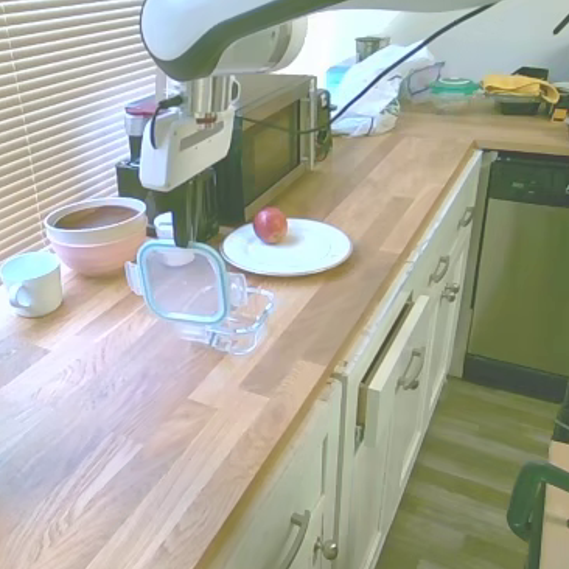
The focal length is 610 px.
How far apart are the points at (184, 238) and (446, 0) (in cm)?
42.8
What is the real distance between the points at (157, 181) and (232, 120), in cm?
18.8
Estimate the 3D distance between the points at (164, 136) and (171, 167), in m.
0.036
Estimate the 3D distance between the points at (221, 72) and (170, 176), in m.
0.136
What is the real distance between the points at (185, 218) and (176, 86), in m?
0.169
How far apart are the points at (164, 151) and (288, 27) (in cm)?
17.7
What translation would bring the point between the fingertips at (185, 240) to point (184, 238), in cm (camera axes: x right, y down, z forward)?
-0.2, -0.2, -0.9
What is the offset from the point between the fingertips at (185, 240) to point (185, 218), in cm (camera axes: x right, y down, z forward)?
0.1, -2.7, -2.8
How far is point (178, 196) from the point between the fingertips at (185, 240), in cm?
6.7
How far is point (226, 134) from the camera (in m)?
0.805
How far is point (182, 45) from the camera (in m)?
0.541
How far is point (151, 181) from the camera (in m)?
0.672
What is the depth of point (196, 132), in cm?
72.1
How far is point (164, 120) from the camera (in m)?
0.660
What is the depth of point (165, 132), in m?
0.653
